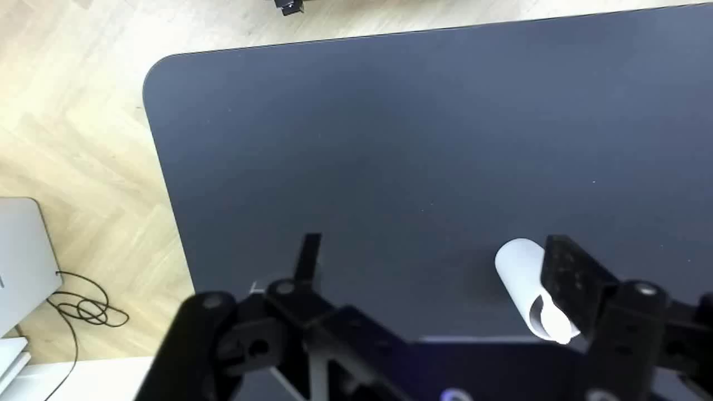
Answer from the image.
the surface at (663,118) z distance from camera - 53.9 cm
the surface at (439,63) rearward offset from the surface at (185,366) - 41.8 cm
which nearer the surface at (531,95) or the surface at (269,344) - The surface at (269,344)
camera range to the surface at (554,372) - 8.7 cm
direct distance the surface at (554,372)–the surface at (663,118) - 59.7 cm
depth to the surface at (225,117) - 51.8 cm
